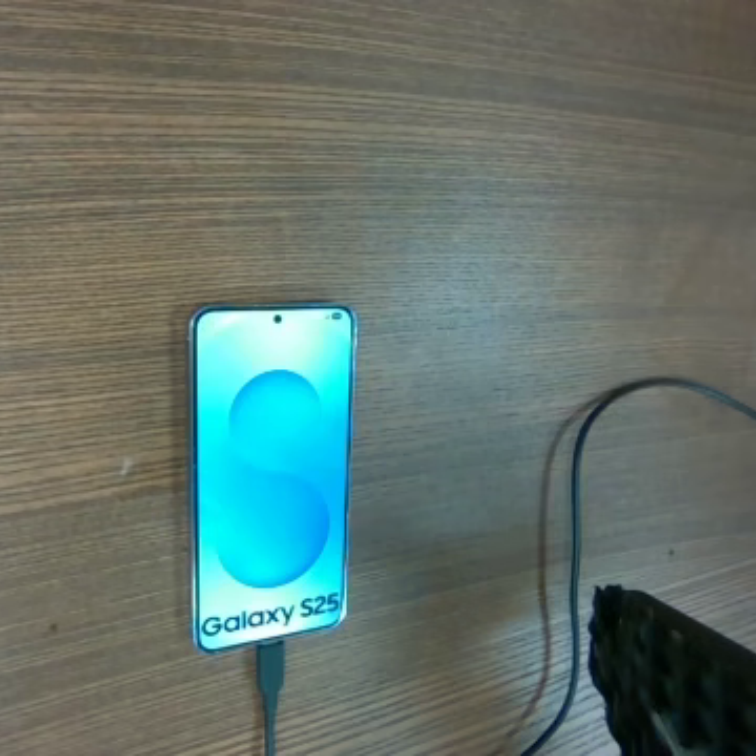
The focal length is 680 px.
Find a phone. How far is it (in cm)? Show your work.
Location: (274, 353)
Edges: (273, 307), (273, 637)
Size in pixels = 637 - 307 = 330 px
Physical size ≈ 14.3 cm
Depth = focal length · physical size / size in pixels = 680 · 14.3 / 330 = 29.5 cm
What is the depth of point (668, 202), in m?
0.36
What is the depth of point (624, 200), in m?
0.35
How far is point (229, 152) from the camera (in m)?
0.26
